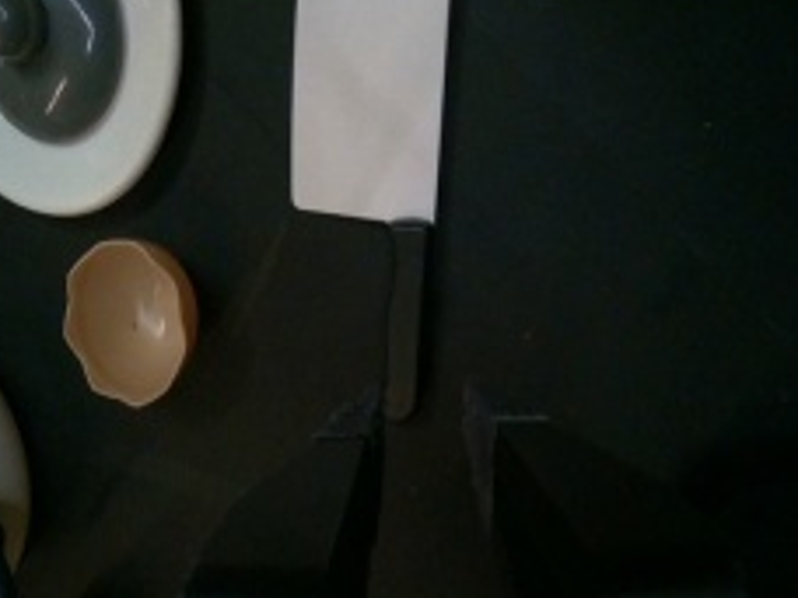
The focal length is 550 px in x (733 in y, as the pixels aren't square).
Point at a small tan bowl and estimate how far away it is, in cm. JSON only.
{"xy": [124, 312], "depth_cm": 19.9}
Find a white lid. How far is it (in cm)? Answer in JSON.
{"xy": [54, 26], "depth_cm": 18.4}
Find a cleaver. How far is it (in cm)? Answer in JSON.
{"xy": [376, 57], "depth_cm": 19.1}
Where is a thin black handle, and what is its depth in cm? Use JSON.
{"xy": [397, 305], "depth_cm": 20.3}
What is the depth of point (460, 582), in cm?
22.0
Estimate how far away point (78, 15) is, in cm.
18.4
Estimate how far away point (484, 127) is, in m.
0.19
